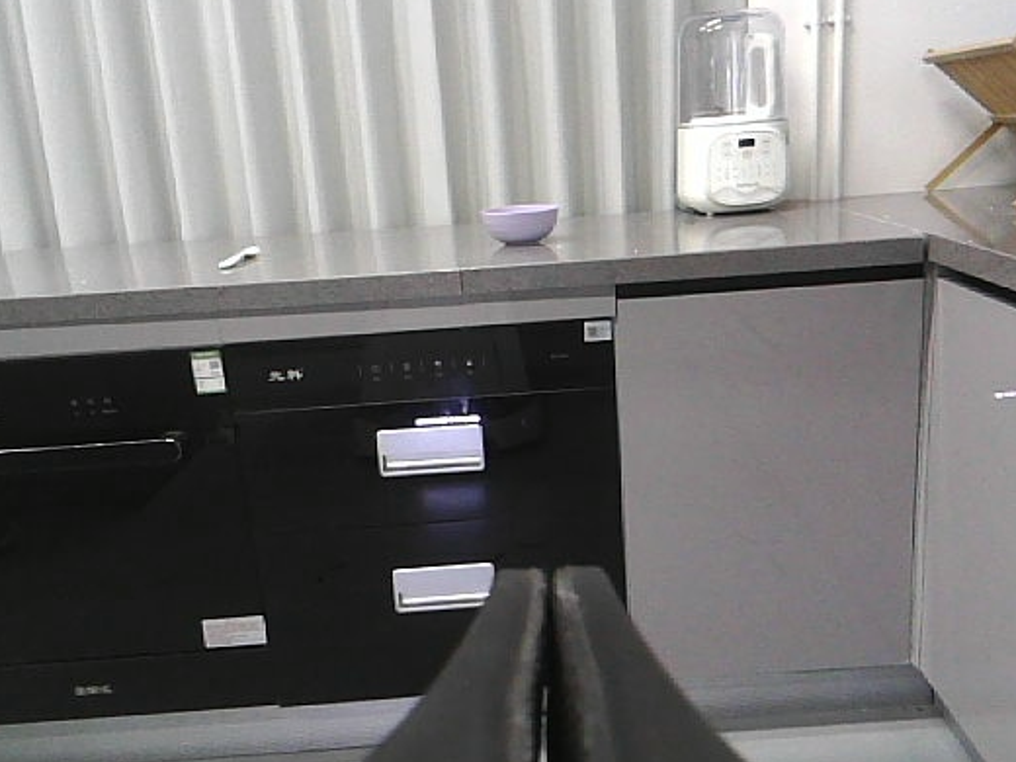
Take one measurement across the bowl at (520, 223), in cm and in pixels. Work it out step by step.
Actual span ≈ 11.8 cm
Endpoints: (483, 223), (555, 223)
Apparent span = 555 - 483 = 72 px
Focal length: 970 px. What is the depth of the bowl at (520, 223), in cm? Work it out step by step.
Distance = focal length * actual span / apparent span = 970 * 11.8 / 72 = 159.0 cm
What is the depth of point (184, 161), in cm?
197.9
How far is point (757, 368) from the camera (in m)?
1.466
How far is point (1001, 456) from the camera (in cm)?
125.3
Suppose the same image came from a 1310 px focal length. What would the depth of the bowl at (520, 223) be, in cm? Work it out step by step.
Distance = focal length * actual span / apparent span = 1310 * 11.8 / 72 = 214.7 cm
